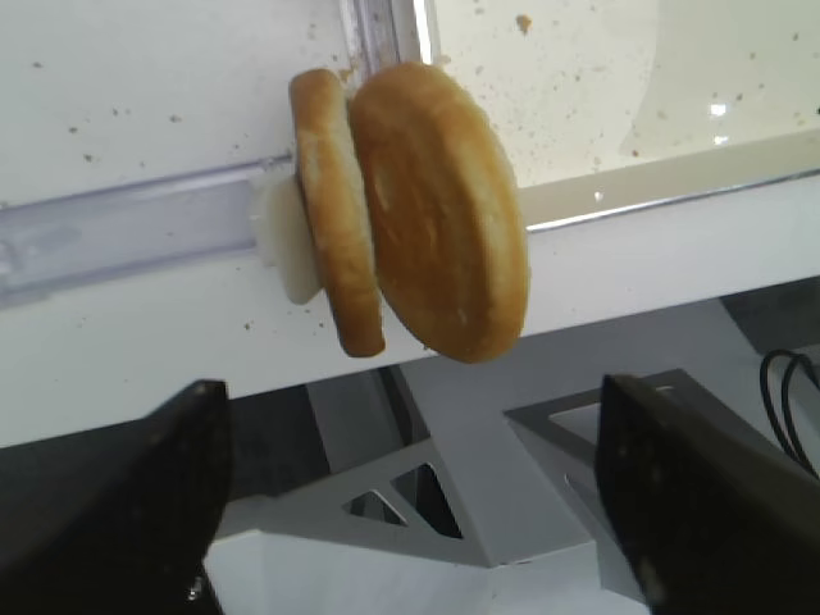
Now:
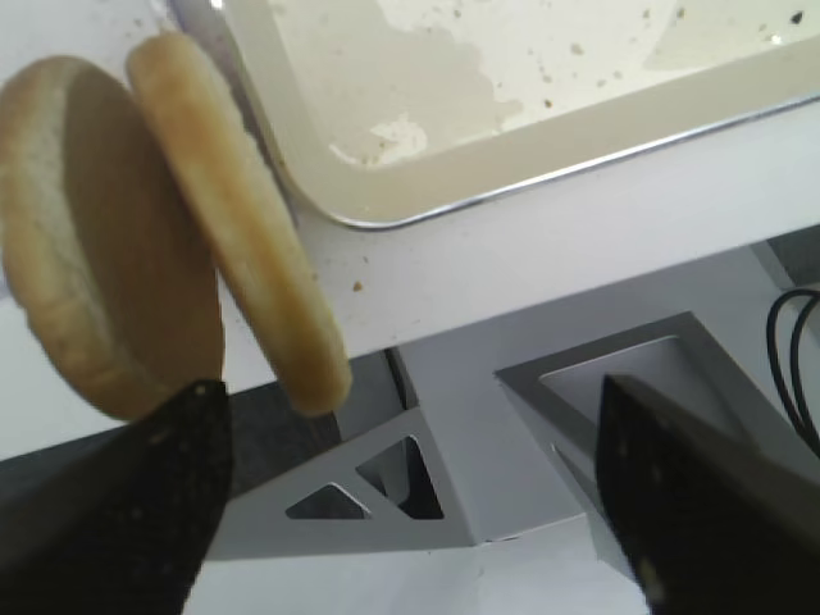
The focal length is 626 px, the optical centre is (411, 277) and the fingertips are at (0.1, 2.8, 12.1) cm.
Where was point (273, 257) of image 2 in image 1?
[513, 213]
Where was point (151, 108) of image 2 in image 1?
[428, 106]
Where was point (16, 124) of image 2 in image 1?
[322, 109]
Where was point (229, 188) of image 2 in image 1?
[490, 164]
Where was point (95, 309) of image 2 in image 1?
[369, 245]
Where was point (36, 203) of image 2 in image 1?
[342, 162]
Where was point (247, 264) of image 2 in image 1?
[494, 217]
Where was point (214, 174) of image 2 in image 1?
[481, 153]
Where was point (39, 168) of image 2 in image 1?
[340, 140]
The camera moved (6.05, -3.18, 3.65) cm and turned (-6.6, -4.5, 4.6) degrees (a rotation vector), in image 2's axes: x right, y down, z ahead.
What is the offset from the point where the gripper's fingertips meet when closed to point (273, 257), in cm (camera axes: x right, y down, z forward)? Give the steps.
Match in image 1: (513, 213)
Lens distortion: small
Without the rotation = (513, 213) rotated by (6.6, 4.5, -4.6) degrees = (558, 127)
Disparity in x = 558 − 273 = 285 px
Pixels from centre = 558 − 411 = 147 px
Depth = (focal length × move right − pixels from centre × move ahead) / disparity = (626 × 6.05 − 147 × 3.65) / 285 = (3787.3 − 536.55) / 285 = 3250.75 / 285 = 11.4 cm
Right of the camera = (x − centre x) × depth / focal length = (273 − 411) × 11.4 / 626 = -2.5 cm
Down from the camera = (y − centre y) × depth / focal length = (257 − 277) × 11.4 / 626 = -0.4 cm
From the fingertips = (right, down, depth) − fingertips = (-2.5, -0.4, 11.4) − (0.1, 2.8, 12.1) = (-2.6, -3.2, -0.7) cm
Between the fingers? no
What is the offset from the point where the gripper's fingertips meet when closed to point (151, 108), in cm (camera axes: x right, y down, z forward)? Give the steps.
Match in image 1: (428, 106)
Lens distortion: small
Without the rotation = (428, 106) rotated by (6.6, 4.5, -4.6) degrees = (462, 22)
Disparity in x = 462 − 151 = 311 px
Pixels from centre = 462 − 411 = 51 px
Depth = (focal length × move right − pixels from centre × move ahead) / disparity = (626 × 6.05 − 51 × 3.65) / 311 = (3787.3 − 186.15) / 311 = 3601.15 / 311 = 11.6 cm
Right of the camera = (x − centre x) × depth / focal length = (151 − 411) × 11.6 / 626 = -4.8 cm
Down from the camera = (y − centre y) × depth / focal length = (108 − 277) × 11.6 / 626 = -3.1 cm
From the fingertips = (right, down, depth) − fingertips = (-4.8, -3.1, 11.6) − (0.1, 2.8, 12.1) = (-4.9, -5.9, -0.5) cm
Between the fingers? no
